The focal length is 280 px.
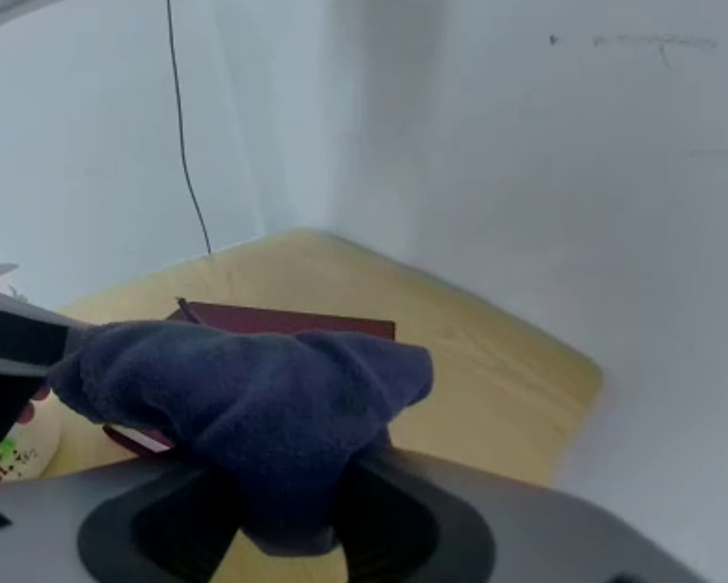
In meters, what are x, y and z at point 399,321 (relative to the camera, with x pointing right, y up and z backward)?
(0.040, -0.033, -0.322)

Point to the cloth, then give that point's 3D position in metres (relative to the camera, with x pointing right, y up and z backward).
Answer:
(242,393), at (-0.035, -0.031, -0.075)

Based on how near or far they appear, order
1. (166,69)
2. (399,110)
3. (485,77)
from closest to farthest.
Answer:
(485,77)
(399,110)
(166,69)

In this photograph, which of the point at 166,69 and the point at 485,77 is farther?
the point at 166,69

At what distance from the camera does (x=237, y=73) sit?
51.3 centimetres

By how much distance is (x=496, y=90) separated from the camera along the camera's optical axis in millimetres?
245

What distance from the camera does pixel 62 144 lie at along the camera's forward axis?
0.348 m

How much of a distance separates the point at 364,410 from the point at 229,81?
29.79 inches

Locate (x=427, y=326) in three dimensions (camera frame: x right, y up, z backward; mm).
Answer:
(70, -38, -315)

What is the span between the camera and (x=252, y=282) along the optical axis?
40.7 centimetres

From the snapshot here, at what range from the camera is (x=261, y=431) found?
2.84 inches

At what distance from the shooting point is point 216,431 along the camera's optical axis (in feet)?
0.225

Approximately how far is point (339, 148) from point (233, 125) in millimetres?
330

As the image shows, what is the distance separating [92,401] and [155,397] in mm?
29

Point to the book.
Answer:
(285, 321)

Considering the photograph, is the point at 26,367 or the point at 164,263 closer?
the point at 26,367

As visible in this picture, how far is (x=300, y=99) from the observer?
50.0 centimetres

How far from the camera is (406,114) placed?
34.0 cm

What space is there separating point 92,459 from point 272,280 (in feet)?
1.074
